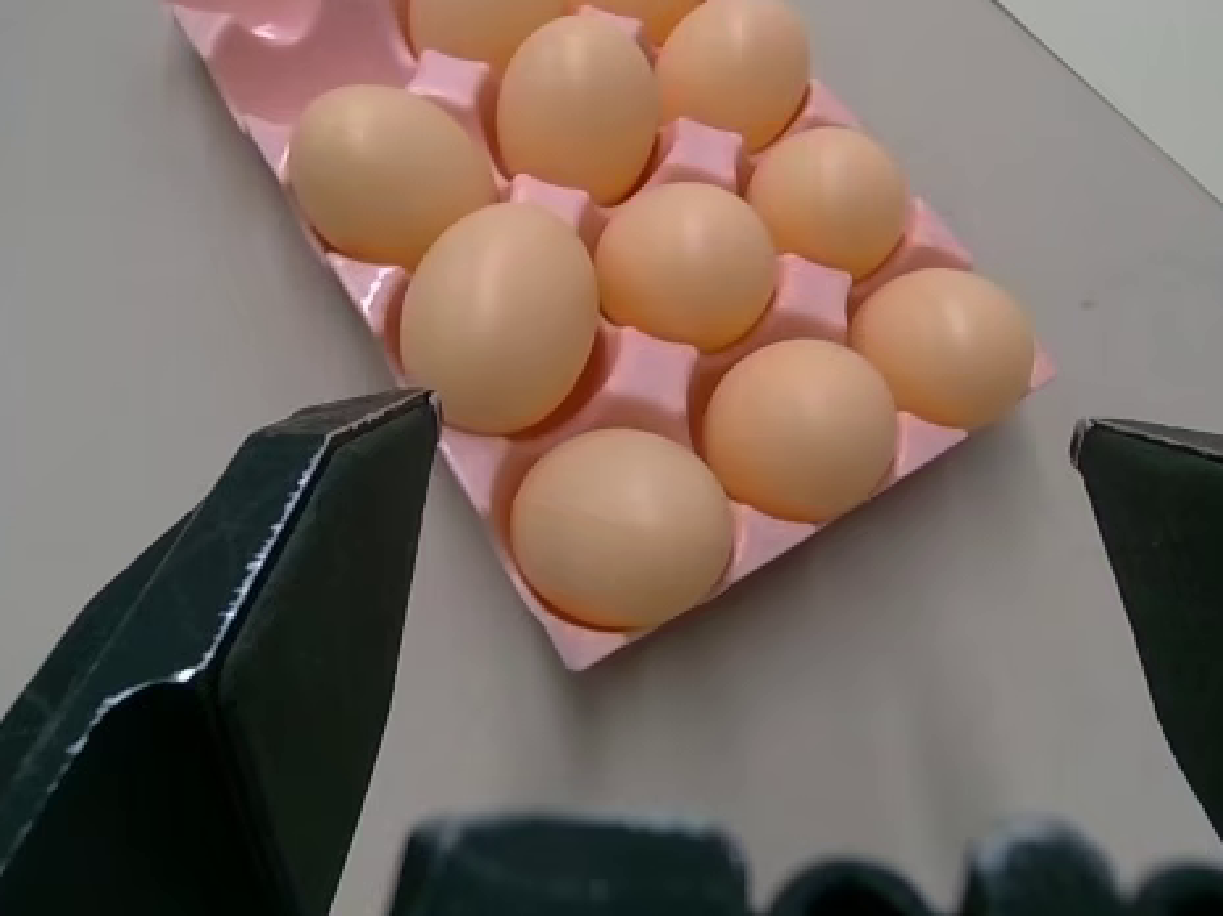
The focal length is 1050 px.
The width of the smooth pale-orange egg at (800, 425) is 4 centimetres.
